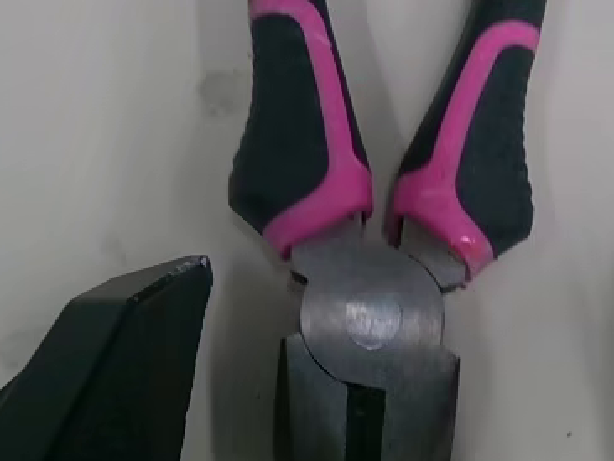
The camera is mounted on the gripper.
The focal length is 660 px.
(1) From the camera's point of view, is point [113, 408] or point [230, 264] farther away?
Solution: point [230, 264]
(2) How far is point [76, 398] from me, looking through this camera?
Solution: roughly 63 mm
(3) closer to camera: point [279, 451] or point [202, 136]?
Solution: point [279, 451]
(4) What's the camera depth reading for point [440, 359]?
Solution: roughly 95 mm
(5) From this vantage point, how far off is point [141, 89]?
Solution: roughly 124 mm
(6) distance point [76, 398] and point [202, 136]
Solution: roughly 66 mm
